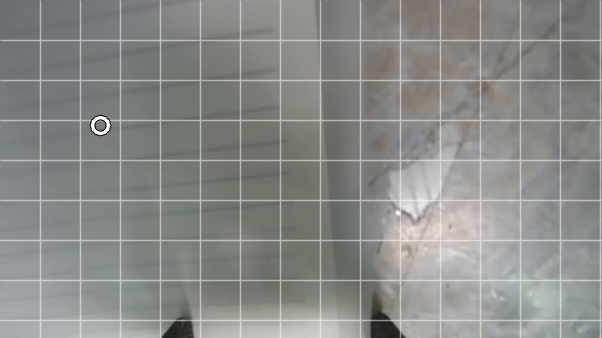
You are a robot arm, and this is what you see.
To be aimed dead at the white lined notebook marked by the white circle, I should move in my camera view up.
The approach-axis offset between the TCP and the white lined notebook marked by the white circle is 1.4 centimeters.
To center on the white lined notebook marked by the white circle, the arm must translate left.
